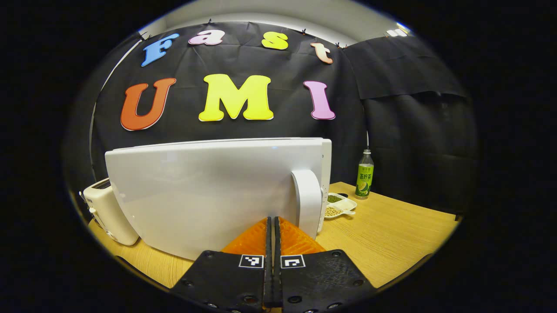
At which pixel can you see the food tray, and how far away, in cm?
(338,205), 39.3 cm

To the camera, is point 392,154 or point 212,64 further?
point 392,154

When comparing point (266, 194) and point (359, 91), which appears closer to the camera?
point (266, 194)

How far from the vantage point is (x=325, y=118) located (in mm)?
689

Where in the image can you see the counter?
(391, 234)

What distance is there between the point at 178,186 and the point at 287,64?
81.9 centimetres

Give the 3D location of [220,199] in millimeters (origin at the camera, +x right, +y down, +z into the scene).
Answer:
(-58, 49, 131)

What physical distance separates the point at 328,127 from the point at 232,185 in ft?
2.281

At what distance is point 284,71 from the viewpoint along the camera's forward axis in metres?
0.610

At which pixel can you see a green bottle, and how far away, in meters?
(364, 179), 0.415 meters

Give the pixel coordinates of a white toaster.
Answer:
(106, 208)

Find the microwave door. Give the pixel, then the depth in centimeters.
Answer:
(209, 191), 12.7 centimeters

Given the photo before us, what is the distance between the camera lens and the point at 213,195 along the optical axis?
0.422 ft

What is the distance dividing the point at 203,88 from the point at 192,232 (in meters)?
0.605

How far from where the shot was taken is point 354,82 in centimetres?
75.6

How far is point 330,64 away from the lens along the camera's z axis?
70.4 centimetres

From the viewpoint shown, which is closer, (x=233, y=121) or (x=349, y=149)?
(x=233, y=121)

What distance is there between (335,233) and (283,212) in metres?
0.218

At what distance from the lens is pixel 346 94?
743 mm

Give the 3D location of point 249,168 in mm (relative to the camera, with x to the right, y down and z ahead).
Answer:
(-27, 12, 134)

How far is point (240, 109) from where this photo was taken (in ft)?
1.798

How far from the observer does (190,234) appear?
0.418 ft
